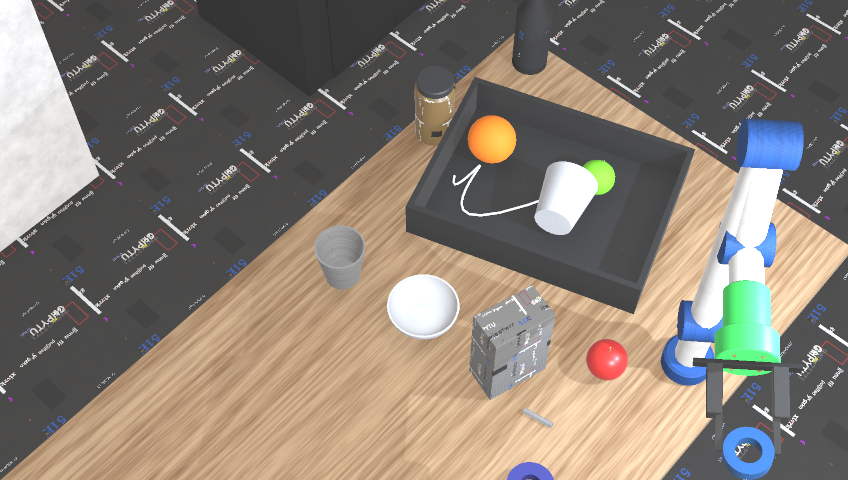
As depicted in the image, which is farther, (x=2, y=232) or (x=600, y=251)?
(x=2, y=232)

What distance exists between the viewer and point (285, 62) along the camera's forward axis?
10.767 feet

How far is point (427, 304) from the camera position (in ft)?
6.260

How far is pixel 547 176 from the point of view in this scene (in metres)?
1.965

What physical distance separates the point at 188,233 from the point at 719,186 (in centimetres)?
152.7

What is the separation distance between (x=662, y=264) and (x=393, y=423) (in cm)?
52.4

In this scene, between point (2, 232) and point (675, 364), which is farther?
point (2, 232)

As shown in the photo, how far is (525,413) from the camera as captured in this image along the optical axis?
5.916 feet

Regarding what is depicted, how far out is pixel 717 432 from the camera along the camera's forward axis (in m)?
1.425

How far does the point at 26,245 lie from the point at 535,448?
1.771m

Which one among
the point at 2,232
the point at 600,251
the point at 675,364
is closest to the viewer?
the point at 675,364

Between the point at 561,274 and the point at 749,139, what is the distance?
564 mm

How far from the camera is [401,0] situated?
3398 millimetres

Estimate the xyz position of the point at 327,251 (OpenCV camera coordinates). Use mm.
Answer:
(-157, 19, 1921)

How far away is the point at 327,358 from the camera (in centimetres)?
186.0

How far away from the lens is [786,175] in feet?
10.427

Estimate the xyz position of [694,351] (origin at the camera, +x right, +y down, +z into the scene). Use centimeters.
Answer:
(40.5, 16.7, 177.1)

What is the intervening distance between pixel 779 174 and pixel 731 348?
0.219 metres

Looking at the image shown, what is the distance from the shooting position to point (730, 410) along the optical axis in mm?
2807

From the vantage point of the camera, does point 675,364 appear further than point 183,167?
No

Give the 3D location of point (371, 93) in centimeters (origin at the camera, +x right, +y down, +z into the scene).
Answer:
(-14.8, -41.2, 332.9)

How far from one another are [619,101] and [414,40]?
1390mm

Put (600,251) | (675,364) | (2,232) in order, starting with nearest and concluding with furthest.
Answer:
(675,364) → (600,251) → (2,232)
